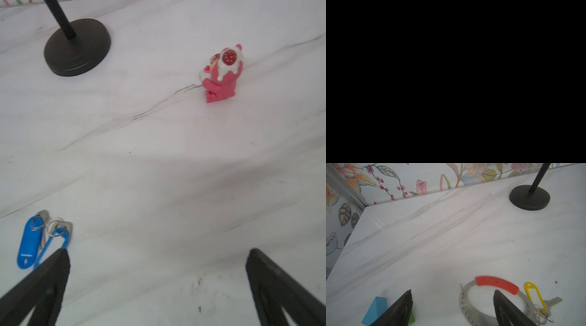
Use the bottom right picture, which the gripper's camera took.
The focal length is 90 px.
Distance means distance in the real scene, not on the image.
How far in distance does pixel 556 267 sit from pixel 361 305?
430 mm

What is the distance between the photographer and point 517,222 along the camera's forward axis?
0.28 m

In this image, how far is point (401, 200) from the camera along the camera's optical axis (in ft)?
1.26

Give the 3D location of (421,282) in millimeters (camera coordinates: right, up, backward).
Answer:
(-79, -80, -215)

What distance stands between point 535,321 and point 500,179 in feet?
1.59

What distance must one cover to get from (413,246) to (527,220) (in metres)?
0.34

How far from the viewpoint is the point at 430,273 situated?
224mm

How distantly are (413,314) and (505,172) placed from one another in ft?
1.95

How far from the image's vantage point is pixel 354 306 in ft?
0.65

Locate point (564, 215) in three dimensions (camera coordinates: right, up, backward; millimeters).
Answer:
(311, 77, -280)

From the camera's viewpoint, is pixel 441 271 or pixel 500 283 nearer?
pixel 500 283

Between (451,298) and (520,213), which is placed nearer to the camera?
(451,298)

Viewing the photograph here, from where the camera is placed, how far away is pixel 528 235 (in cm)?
25.6

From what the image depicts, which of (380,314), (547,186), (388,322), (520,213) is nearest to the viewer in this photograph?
(388,322)

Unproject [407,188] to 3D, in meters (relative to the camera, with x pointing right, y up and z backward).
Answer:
(-0.216, 0.233, -0.405)

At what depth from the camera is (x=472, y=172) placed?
40.9cm

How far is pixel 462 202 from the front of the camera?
34.9 centimetres

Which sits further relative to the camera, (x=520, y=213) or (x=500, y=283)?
(x=520, y=213)

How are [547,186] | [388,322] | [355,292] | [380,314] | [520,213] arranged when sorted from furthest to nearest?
1. [547,186]
2. [520,213]
3. [355,292]
4. [380,314]
5. [388,322]

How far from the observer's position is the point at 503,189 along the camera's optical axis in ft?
1.21

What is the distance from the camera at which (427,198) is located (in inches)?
14.84

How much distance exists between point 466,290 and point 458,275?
3.3 cm

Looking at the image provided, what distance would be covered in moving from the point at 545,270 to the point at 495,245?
10.9cm
